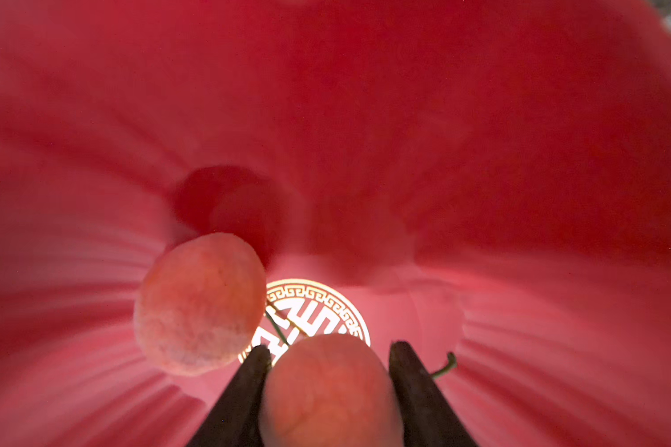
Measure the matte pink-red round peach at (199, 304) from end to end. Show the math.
Actual size ≈ 3.9 cm
Opposite edges: (177, 247), (224, 365)
Size in the image = sqrt((224 - 177)^2 + (365 - 247)^2) = 127 px
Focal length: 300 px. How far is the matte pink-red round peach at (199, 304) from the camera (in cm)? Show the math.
Depth = focal length * actual size / size in the image = 300 * 3.9 / 127 = 9.2 cm
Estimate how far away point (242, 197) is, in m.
0.114
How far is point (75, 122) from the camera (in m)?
0.078
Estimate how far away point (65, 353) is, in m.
0.118
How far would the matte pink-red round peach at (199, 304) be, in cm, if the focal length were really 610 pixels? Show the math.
Depth = focal length * actual size / size in the image = 610 * 3.9 / 127 = 18.7 cm
